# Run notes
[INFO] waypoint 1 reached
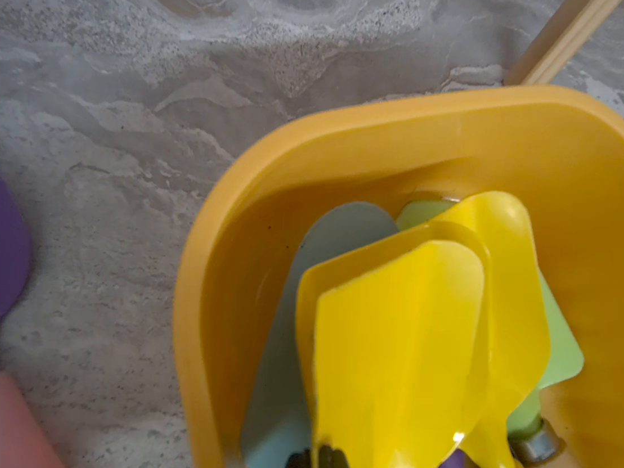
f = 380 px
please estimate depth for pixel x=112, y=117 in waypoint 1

about 146 mm

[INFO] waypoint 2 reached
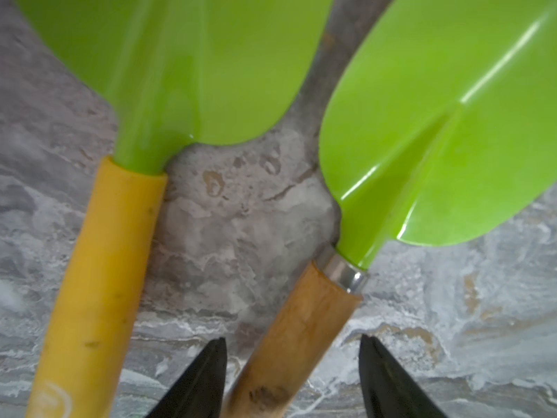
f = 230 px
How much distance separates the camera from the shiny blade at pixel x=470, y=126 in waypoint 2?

about 65 mm

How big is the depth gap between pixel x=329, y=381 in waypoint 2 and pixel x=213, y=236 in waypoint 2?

about 34 mm

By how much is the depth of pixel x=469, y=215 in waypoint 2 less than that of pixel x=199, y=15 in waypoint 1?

85 mm

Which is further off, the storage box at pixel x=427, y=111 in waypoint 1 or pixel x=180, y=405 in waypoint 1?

pixel x=180, y=405 in waypoint 1

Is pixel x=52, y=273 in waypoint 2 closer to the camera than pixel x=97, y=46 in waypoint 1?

yes

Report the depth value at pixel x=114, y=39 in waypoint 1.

about 151 mm

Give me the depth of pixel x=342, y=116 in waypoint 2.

about 66 mm

